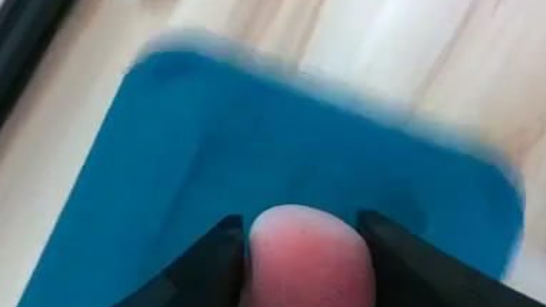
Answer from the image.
[request] depth from camera for pixel (399, 43)
Answer in centimetres.
[reply] 20.6
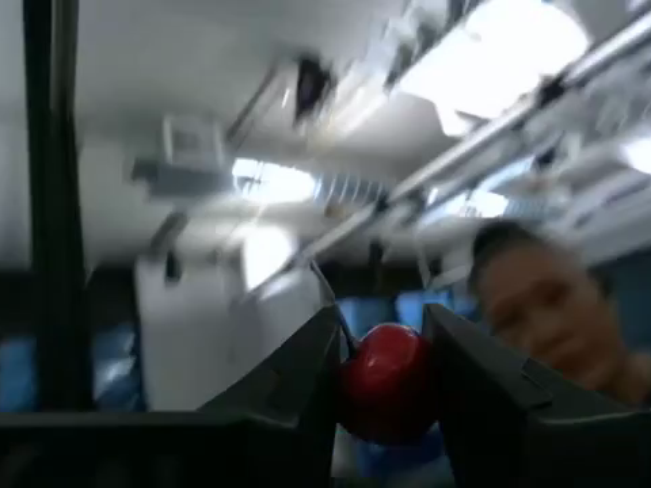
[request] depth from camera for pixel (347, 86)
Answer in centimetres.
[reply] 246.6
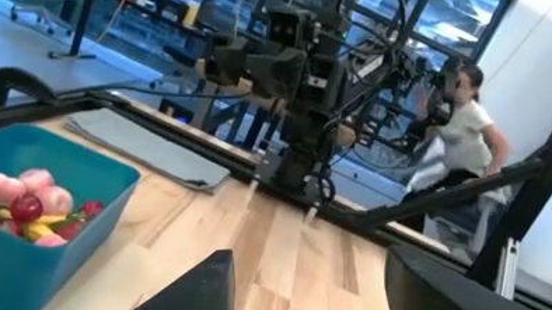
[request] depth from camera for pixel (23, 11)
Answer in centimetres.
[reply] 416.4
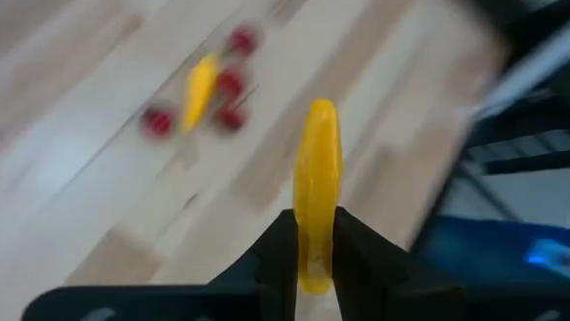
[request] depth from camera for pixel (312, 4)
Answer in centimetres.
[reply] 32.7
